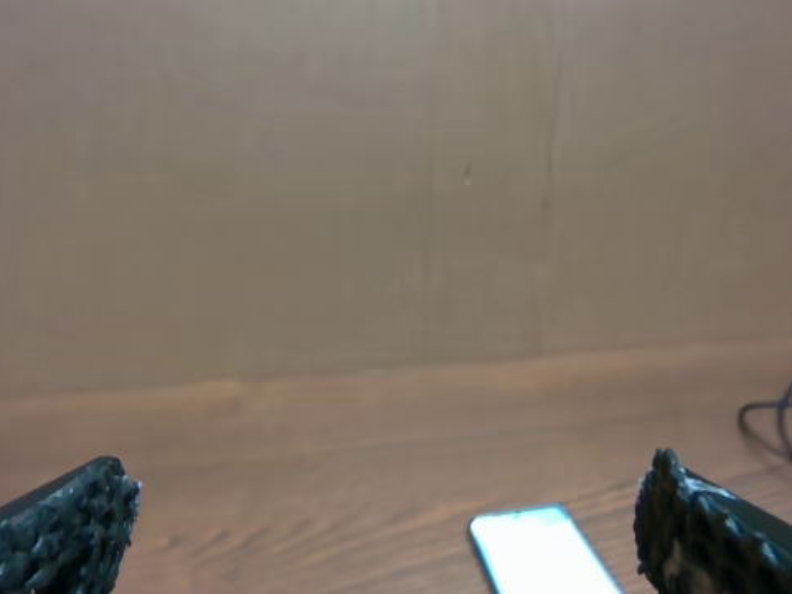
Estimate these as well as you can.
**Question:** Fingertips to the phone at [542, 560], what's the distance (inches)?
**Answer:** 12.8 in

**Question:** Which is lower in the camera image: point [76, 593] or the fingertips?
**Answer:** point [76, 593]

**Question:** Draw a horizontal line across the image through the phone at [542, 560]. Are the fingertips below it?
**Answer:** no

